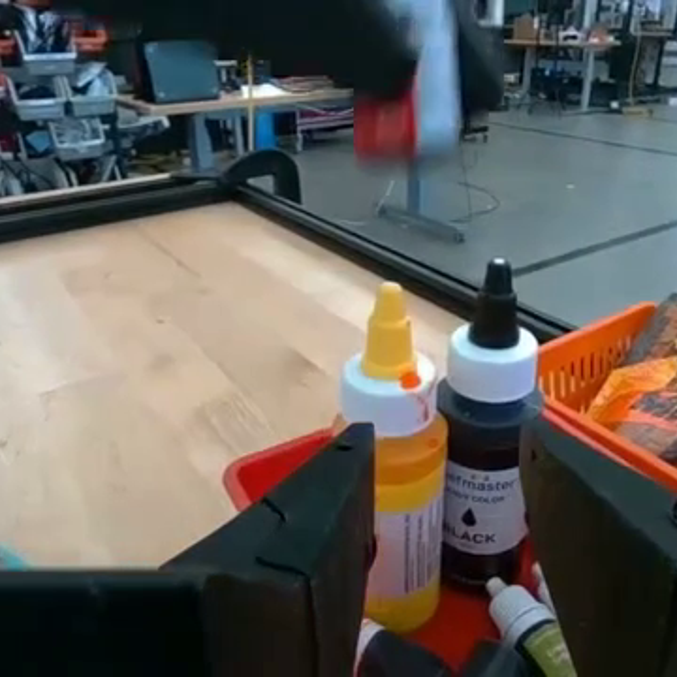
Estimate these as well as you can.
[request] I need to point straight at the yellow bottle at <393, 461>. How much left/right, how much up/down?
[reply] Left 0.01 m, down 0.03 m
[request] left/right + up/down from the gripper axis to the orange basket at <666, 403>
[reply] Right 0.10 m, down 0.05 m
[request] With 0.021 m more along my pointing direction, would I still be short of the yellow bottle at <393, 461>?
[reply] Yes
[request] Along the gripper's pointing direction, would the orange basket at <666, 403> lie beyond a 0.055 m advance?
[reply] Yes
